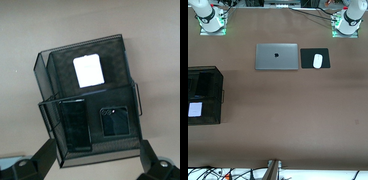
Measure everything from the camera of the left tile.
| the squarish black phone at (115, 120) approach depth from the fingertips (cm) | 21.6 |
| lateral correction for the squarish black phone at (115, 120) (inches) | 1.1 right |
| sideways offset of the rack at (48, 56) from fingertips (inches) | 7.1 left |
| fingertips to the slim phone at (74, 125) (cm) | 30.6 |
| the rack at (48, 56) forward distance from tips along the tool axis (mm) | 317 |
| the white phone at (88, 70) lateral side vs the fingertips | left |
